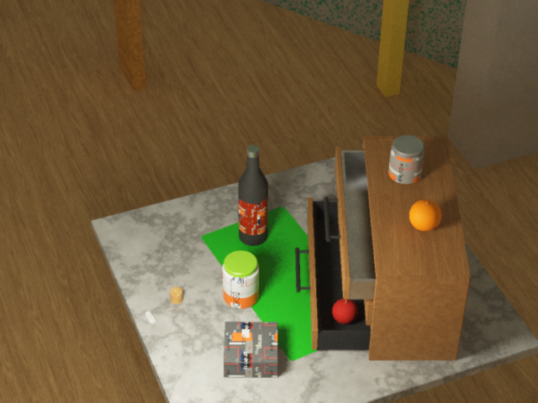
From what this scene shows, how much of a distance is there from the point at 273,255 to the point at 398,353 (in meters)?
0.458

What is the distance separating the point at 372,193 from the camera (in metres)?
2.946

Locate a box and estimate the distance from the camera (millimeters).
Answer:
(250, 349), 2872 millimeters

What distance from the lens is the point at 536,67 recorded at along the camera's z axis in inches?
181.73

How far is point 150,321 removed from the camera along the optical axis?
300.1cm

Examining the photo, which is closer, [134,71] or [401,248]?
[401,248]

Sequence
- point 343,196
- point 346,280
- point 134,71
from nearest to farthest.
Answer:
point 346,280, point 343,196, point 134,71

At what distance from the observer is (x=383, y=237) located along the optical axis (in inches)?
111.64

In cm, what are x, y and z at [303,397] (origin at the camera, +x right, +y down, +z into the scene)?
(8.1, 45.4, 284.1)

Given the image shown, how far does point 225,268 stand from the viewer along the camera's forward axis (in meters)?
2.973

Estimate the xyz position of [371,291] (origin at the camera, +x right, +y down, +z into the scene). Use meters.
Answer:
(0.234, 0.206, 2.794)

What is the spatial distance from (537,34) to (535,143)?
55.7cm

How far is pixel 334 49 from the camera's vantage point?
5451 millimetres

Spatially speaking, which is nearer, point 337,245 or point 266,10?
point 337,245

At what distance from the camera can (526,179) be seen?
4825mm

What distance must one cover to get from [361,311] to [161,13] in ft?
9.711

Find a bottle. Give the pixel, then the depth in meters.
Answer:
(253,201), 3.098 meters

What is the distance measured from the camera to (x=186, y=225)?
3.260m

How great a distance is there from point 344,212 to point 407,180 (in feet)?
0.580
